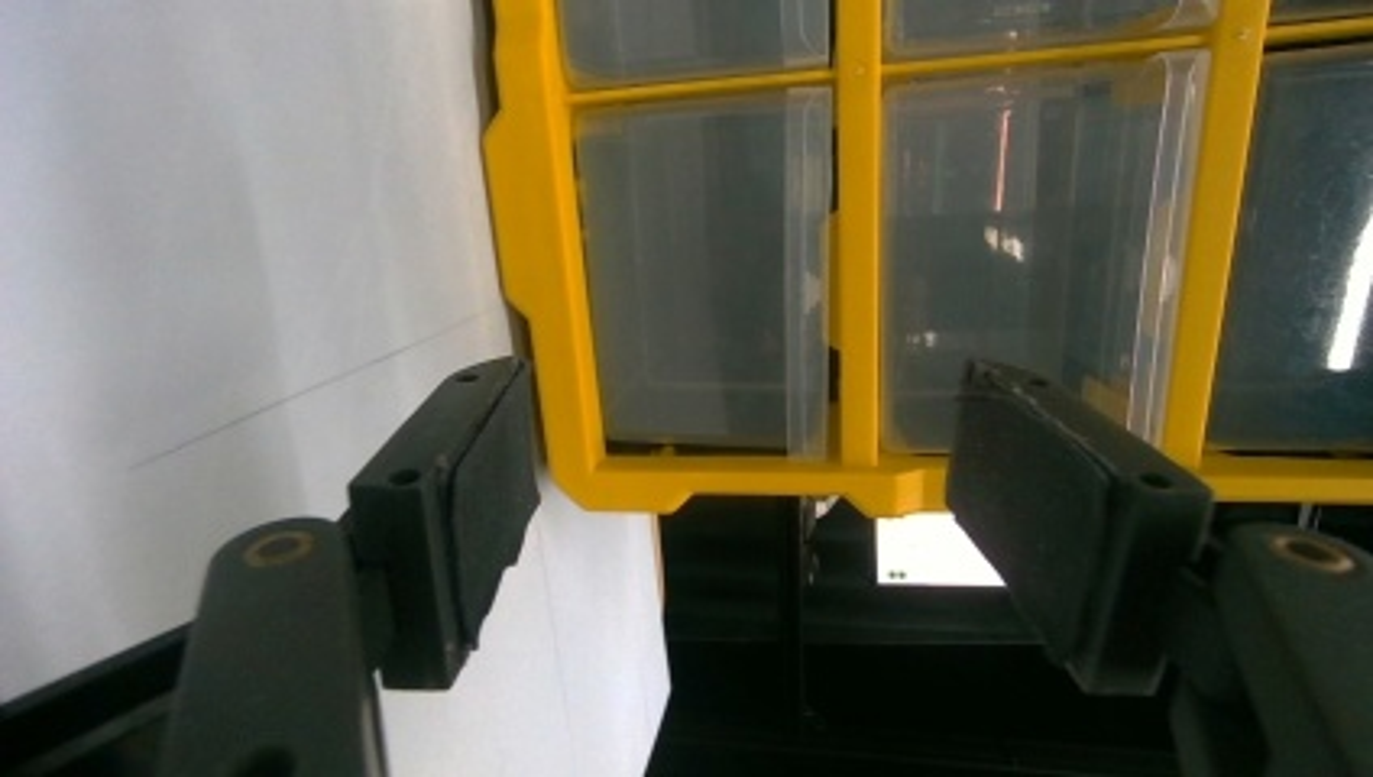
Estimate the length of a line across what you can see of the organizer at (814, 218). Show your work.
Physical span ≈ 22.6 cm
Edge pixels: (500, 257), (1270, 257)
Apparent span = 1270 - 500 = 770 px
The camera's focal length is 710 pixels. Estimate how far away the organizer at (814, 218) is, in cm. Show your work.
Distance from the camera = focal length × physical span / apparent span = 710 × 22.6 / 770 = 20.8 cm
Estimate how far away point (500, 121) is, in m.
0.213
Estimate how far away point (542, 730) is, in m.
0.257
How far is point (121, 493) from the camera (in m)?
0.107
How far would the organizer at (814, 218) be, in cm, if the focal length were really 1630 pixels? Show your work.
Distance from the camera = focal length × physical span / apparent span = 1630 × 22.6 / 770 = 47.8 cm
